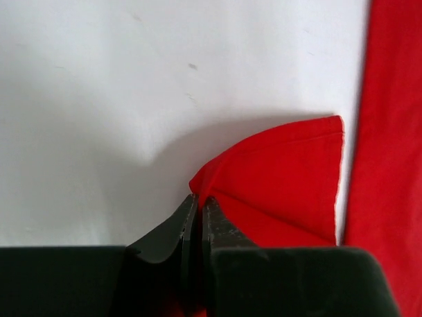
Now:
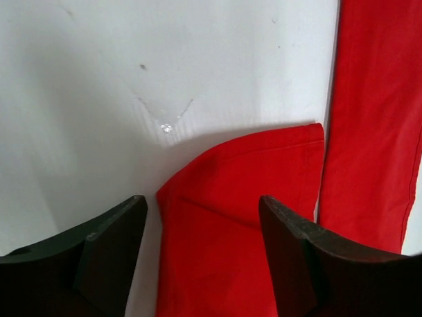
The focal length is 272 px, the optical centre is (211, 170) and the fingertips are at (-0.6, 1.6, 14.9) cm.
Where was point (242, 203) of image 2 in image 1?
[270, 195]
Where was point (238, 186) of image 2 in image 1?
[265, 177]
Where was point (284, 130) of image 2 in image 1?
[309, 123]
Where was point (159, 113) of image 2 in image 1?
[201, 104]
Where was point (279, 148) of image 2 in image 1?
[304, 140]
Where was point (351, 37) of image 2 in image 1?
[379, 47]
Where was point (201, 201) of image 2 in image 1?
[232, 192]
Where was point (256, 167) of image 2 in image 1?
[283, 159]
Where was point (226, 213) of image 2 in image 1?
[255, 205]
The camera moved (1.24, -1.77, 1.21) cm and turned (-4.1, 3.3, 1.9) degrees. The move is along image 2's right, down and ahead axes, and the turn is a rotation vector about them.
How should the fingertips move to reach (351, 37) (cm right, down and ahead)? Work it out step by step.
In image 1: (379, 47)
Lens distortion: small
With the camera's turn undone = (379, 47) rotated by (4.1, -3.3, -1.9) degrees = (359, 22)
Parallax in y = 22 − 37 = -15 px
Pixels from centre = 22 − 170 = -148 px
Depth = (focal length × move down − pixels from centre × move ahead) / parallax = (272 × (-1.77) − (-148) × 1.21) / (-15) = (-481.44 − (-179.08)) / (-15) = -302.36 / (-15) = 20.2 cm
Right of the camera ≈ 10.6 cm
Down from the camera ≈ -10.0 cm
Offset = (right, down, depth) − fingertips = (10.6, -10.0, 20.2) − (-0.6, 1.6, 14.9) = (11.2, -11.6, 5.3) cm
Between the fingers? no
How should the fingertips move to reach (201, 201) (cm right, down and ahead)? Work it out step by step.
In image 1: (232, 192)
Lens distortion: small
With the camera's turn undone = (232, 192) rotated by (4.1, -3.3, -1.9) degrees = (217, 172)
Parallax in y = 172 − 201 = -29 px
Pixels from centre = 172 − 170 = 2 px
Depth = (focal length × move down − pixels from centre × move ahead) / parallax = (272 × (-1.77) − 2 × 1.21) / (-29) = (-481.44 − 2.42) / (-29) = -483.86 / (-29) = 16.7 cm
Right of the camera = (x − centre x) × depth / focal length = (201 − 211) × 16.7 / 272 = -0.6 cm
Down from the camera = (y − centre y) × depth / focal length = (201 − 170) × 16.7 / 272 = 1.9 cm
Offset = (right, down, depth) − fingertips = (-0.6, 1.9, 16.7) − (-0.6, 1.6, 14.9) = (0.0, 0.3, 1.8) cm
Between the fingers? maybe
